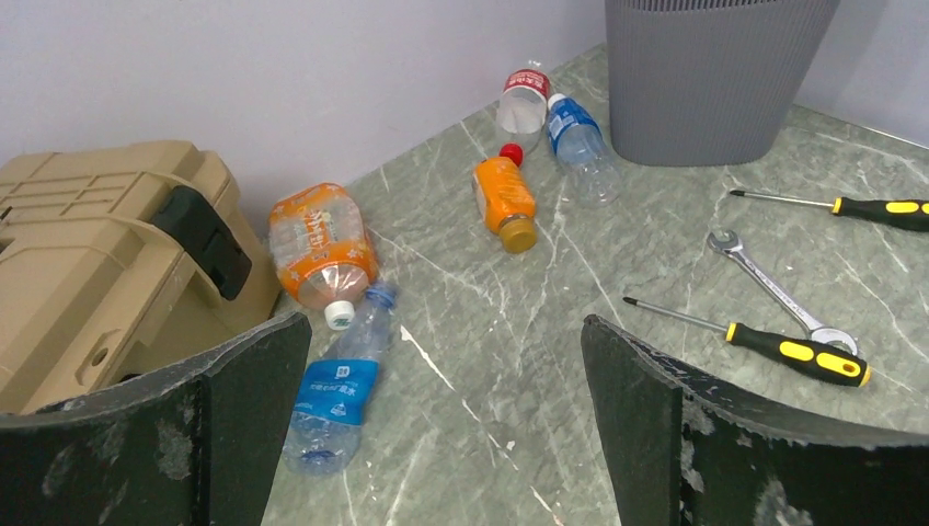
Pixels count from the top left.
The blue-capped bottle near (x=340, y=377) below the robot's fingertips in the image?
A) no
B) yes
B) yes
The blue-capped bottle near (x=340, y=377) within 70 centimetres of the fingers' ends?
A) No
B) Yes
B) Yes
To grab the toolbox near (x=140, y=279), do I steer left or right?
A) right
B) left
B) left
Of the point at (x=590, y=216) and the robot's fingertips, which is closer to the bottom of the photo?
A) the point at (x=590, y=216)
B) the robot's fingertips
B) the robot's fingertips
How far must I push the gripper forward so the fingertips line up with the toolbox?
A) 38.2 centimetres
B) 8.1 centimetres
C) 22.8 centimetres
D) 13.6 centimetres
D) 13.6 centimetres
